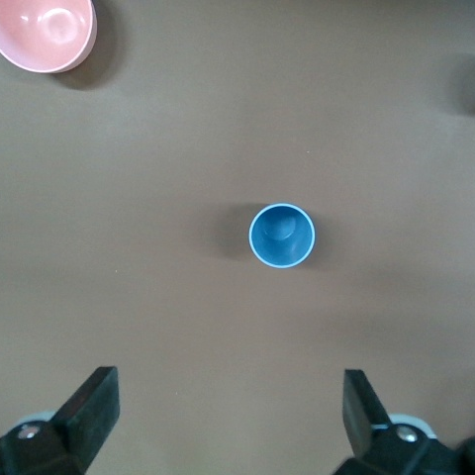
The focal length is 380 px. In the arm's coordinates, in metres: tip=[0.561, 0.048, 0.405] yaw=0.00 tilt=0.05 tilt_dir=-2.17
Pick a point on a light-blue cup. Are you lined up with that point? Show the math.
Light-blue cup: pixel (282, 228)
Going straight down, the gripper lands at: (254, 249)
Offset right in the image ≈ 0.038 m
Offset up in the image ≈ 0.014 m
Image right, in the arm's axes = (cos(yaw), sin(yaw)) = (cos(0.00), sin(0.00)) = (1.000, 0.000)
Image up, in the arm's axes = (-sin(yaw), cos(yaw)) = (0.000, 1.000)
Move = offset right × image right + offset up × image up = 0.038 × (1.000, 0.000) + 0.014 × (0.000, 1.000) = (0.038, 0.014) m
Target = tip + move = (0.561, 0.048) + (0.038, 0.014) = (0.599, 0.062) m
Distance to move = √(0.038² + 0.014²) = 0.040 m
Lined up (within 0.02 m)? 0.040 ≥ 0.02, so no
